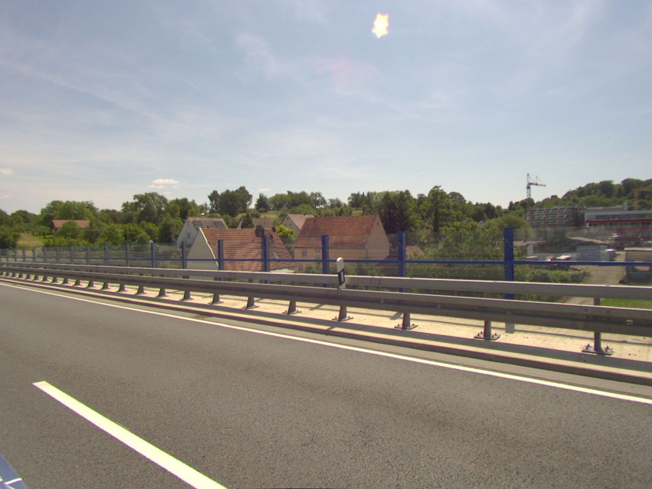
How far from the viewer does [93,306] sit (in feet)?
36.4

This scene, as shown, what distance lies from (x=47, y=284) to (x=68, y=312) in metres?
9.74

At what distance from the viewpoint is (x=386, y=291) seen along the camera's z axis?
6.84m

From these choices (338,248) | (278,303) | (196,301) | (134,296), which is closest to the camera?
(278,303)

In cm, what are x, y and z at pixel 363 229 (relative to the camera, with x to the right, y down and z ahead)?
(622, -251, 6830)

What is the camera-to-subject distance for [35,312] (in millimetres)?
10083

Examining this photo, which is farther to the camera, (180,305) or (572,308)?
(180,305)

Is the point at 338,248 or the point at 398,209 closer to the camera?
the point at 338,248

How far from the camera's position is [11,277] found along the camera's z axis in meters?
23.2

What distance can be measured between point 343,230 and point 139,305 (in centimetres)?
6020

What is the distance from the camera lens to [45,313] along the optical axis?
32.4 ft

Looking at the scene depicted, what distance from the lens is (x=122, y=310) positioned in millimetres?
10452

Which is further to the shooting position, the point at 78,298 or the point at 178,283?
the point at 78,298

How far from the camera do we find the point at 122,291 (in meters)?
13.5

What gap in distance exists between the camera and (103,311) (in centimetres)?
1014

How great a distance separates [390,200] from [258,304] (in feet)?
230

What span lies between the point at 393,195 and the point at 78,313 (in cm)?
7364

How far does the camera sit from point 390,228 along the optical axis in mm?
77909

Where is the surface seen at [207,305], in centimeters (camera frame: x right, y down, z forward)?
(-300, 148, 1016)

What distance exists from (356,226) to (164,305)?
5983 cm

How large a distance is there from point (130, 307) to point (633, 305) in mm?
10562

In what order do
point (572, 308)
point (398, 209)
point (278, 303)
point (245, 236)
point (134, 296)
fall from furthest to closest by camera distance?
point (398, 209), point (245, 236), point (134, 296), point (278, 303), point (572, 308)

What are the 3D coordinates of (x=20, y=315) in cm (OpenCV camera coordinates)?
(-734, 166, 939)
